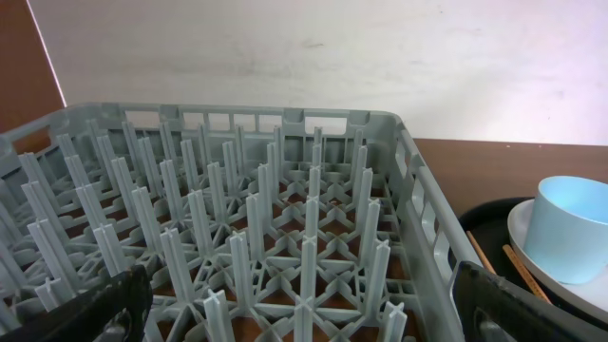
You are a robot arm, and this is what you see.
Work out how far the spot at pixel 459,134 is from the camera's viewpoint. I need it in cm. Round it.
~61 centimetres
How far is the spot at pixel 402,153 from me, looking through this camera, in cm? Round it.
~38 centimetres
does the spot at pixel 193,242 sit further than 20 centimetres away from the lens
yes
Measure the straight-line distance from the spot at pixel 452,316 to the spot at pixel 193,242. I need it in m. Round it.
~0.26 metres
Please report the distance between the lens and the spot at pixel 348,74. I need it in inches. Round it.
~22 inches
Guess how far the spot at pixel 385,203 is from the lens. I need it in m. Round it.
~0.40 metres
